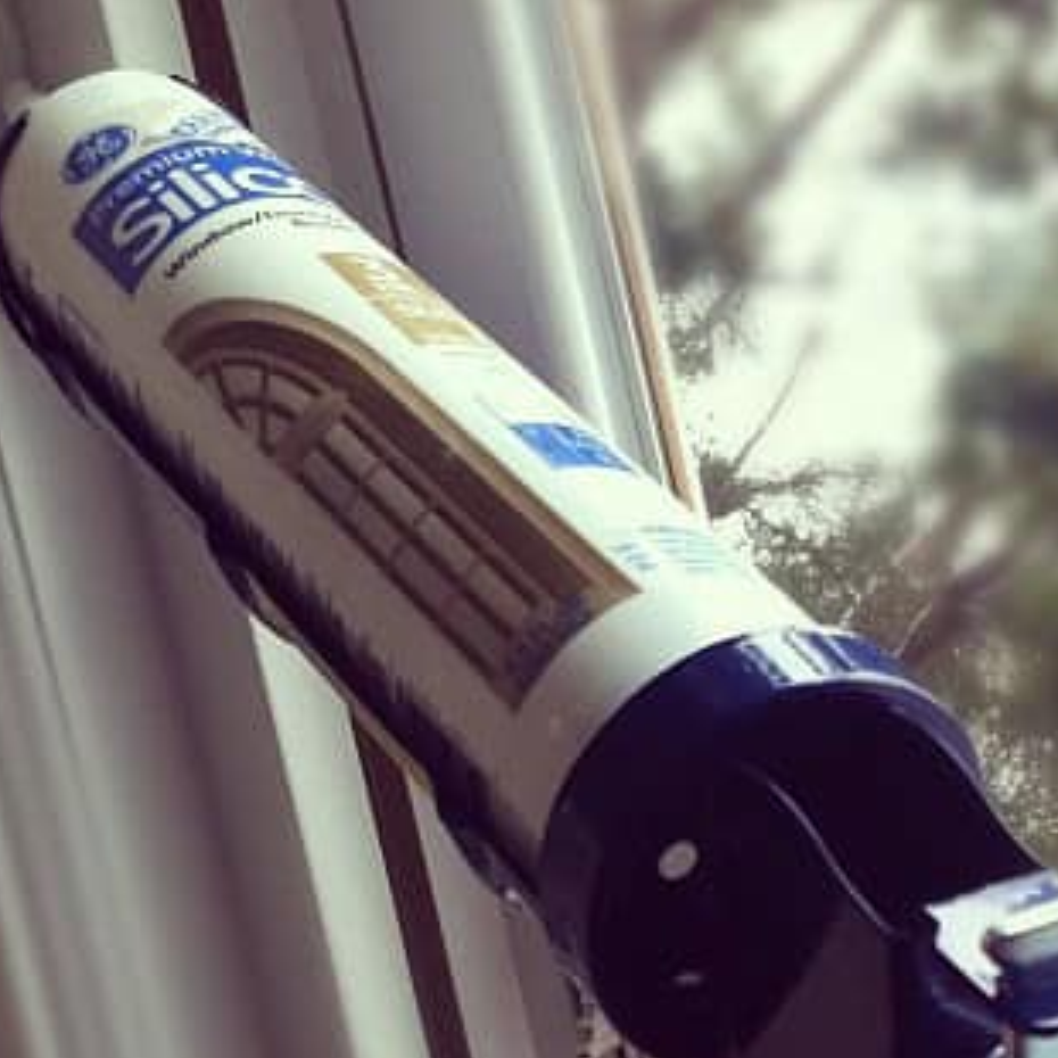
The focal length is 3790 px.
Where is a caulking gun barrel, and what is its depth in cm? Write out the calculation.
Position in the image: (448, 544)
Edge pixels: (18, 114), (960, 882)
Apparent size = sqrt((960 - 18)^2 + (882 - 114)^2) = 1215 px
Actual size ≈ 18.0 cm
Depth = focal length * actual size / apparent size = 3790 * 18.0 / 1215 = 56.1 cm
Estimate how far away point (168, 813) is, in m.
0.678
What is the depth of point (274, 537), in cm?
57.9
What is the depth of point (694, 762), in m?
0.524
